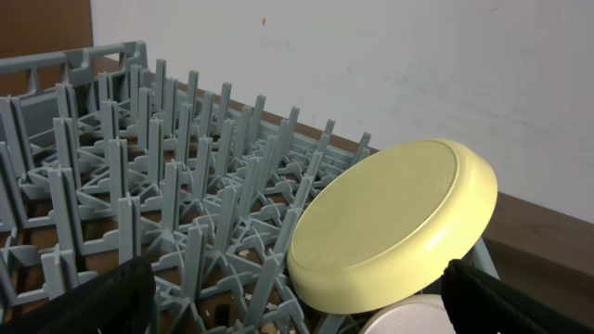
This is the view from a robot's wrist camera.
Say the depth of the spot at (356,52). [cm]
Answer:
54.8 centimetres.
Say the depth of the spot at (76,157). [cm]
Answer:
28.1 centimetres.
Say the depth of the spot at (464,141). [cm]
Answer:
58.0 centimetres.
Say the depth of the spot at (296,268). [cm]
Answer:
23.4 centimetres.
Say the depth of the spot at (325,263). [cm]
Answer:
21.2 centimetres.
